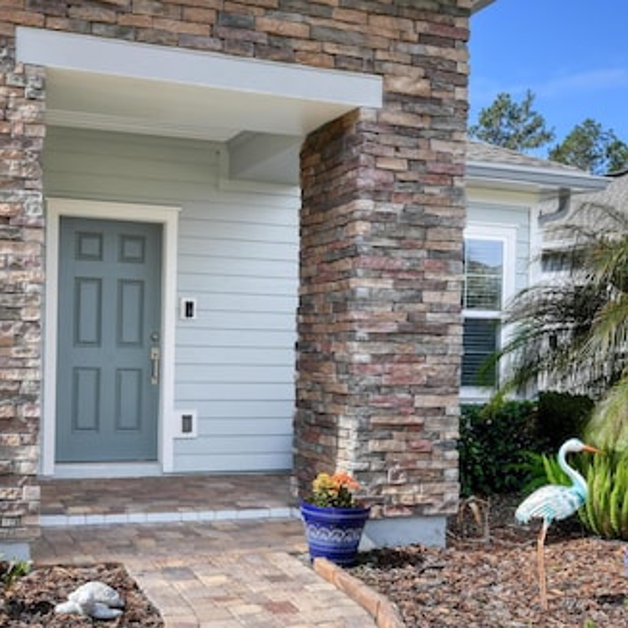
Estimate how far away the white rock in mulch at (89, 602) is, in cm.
408.2
